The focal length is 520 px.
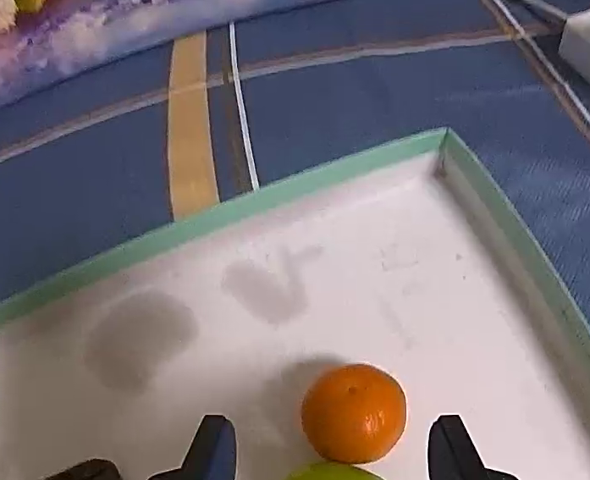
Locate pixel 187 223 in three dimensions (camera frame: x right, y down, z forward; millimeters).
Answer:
(-50, -8, 236)

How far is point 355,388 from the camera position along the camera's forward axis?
17.8 centimetres

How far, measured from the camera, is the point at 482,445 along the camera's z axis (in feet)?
0.61

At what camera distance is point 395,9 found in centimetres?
35.2

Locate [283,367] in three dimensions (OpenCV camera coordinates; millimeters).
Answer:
(-5, 55, 219)

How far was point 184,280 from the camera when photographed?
0.25 meters

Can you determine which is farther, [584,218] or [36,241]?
[36,241]

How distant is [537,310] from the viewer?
0.674ft

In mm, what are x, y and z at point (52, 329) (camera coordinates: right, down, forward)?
(-128, 44, 249)

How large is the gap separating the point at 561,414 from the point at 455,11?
289mm

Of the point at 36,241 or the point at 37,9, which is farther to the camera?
the point at 37,9

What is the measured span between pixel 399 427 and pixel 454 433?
0.08m

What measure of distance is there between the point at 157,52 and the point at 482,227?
0.27 metres

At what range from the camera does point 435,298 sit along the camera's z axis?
0.22 meters

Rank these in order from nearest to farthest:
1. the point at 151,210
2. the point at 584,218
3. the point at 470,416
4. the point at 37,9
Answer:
1. the point at 470,416
2. the point at 584,218
3. the point at 151,210
4. the point at 37,9

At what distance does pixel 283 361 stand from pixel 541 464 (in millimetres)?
118

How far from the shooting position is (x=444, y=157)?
24.7cm

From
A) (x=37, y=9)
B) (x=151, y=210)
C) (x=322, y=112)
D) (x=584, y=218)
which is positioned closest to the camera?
(x=584, y=218)

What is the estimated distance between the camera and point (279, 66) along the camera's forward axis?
329 millimetres

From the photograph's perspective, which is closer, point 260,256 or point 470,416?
point 470,416

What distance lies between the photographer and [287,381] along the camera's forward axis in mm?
215

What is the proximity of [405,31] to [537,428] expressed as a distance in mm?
269

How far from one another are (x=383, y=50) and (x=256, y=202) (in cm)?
15.7
